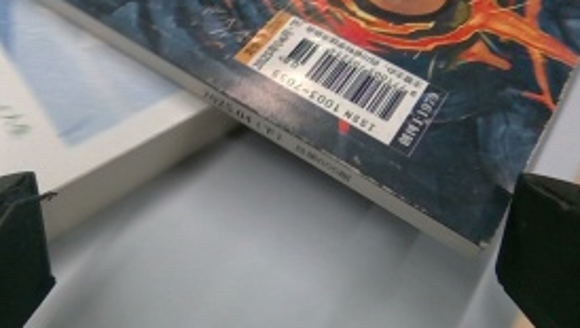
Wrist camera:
In this image, pixel (350, 274) is behind pixel (20, 267) by roughly 0.039 m.
From where the picture was taken, pixel (432, 195) is about 0.094 m away.
Seen from the camera, of pixel (506, 149) and pixel (447, 28) the further one is pixel (447, 28).
The distance separating pixel (432, 195) and pixel (350, 274) is roughly 0.027 m.
